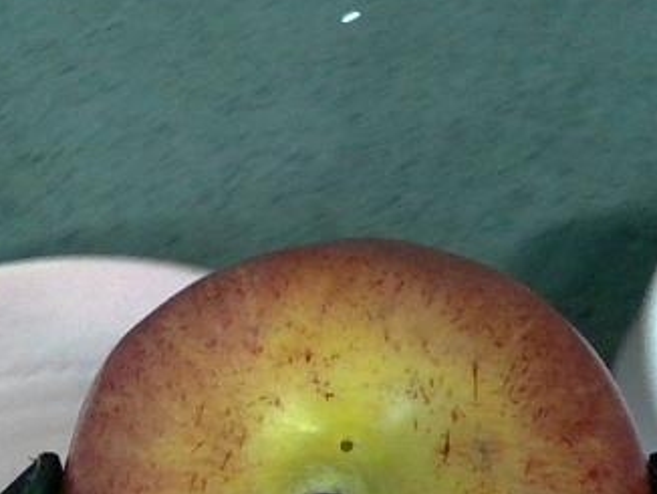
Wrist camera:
The camera sees point (587, 7) at a depth of 0.339 m.
The camera is separated from point (498, 25) by 0.325 m.
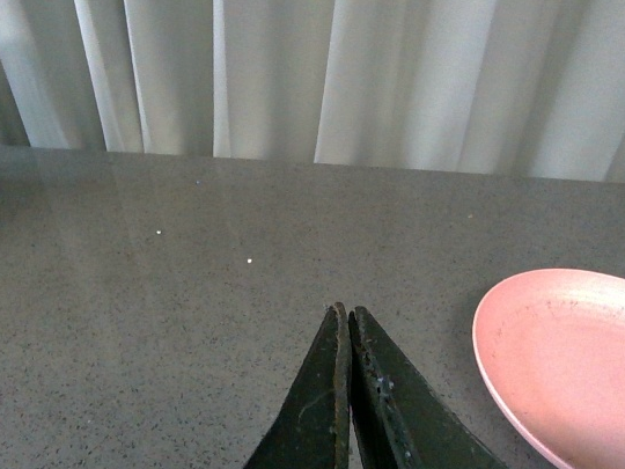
The camera sees point (338, 160) at a depth of 0.699 m.
The camera is separated from point (590, 189) by 0.646 m.
